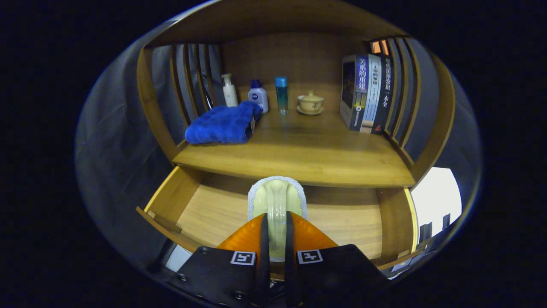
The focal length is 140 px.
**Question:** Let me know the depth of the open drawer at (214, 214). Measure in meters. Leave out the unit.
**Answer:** 0.306

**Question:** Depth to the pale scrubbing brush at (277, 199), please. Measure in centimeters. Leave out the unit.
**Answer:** 14.6

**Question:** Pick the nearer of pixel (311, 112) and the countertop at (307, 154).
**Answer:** countertop at (307, 154)

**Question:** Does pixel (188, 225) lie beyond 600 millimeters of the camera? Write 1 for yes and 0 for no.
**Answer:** 0

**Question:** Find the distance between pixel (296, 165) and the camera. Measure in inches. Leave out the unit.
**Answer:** 10.1

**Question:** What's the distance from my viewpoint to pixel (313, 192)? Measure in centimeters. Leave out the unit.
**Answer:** 33.5

